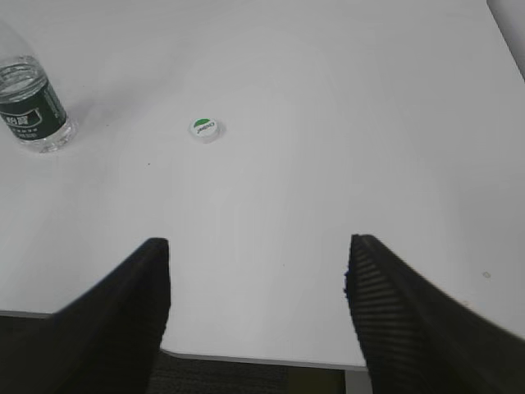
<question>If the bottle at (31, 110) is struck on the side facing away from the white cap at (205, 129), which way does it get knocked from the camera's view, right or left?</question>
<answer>right</answer>
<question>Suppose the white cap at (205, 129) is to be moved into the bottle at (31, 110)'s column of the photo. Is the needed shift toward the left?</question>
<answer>yes</answer>
